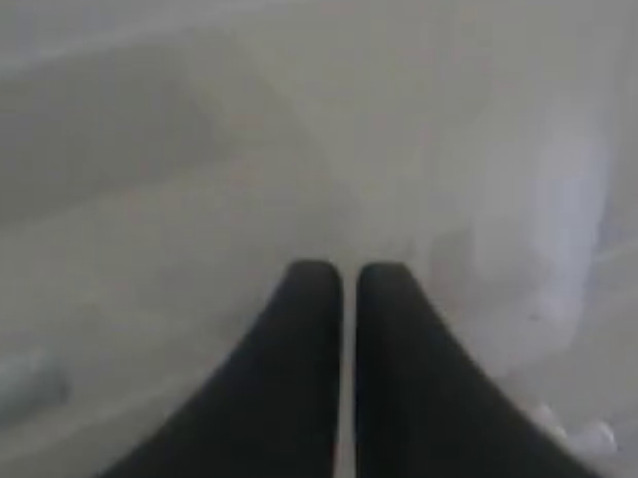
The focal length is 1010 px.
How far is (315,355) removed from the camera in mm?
93

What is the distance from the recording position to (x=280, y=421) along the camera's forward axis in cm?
8.1

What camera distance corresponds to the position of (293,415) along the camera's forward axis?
8.2 centimetres

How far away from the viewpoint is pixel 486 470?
0.07 metres

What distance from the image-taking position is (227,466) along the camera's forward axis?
0.240ft

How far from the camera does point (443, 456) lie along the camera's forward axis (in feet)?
0.25

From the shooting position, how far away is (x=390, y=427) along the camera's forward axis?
0.268ft

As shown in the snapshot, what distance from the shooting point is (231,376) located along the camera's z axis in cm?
8.9

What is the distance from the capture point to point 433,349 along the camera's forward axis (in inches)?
3.68
